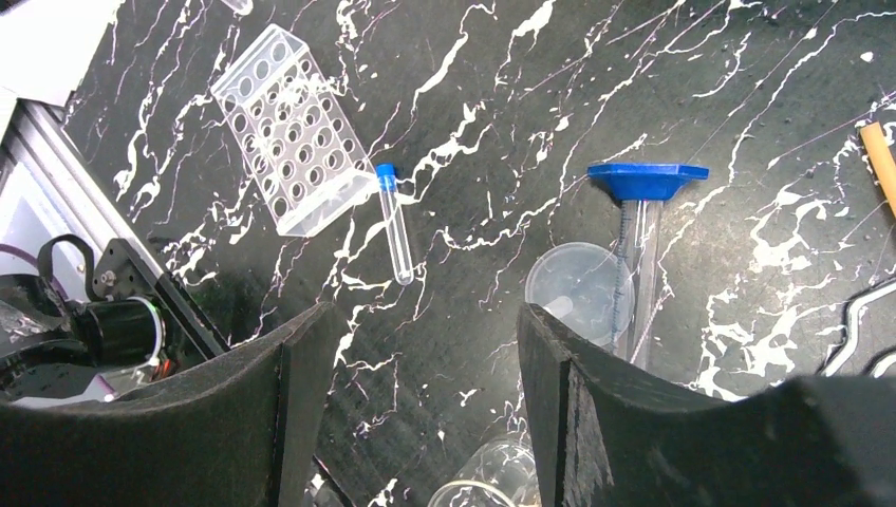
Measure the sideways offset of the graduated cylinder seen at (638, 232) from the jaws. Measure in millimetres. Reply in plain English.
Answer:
Compared with the fingertips, the graduated cylinder seen at (638, 232) sits off to the side by 113 mm to the right.
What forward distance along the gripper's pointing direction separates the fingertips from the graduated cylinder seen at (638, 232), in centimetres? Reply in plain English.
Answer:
Counting only the direction the gripper points, the graduated cylinder seen at (638, 232) is ahead of the jaw tips by 8.7 cm.
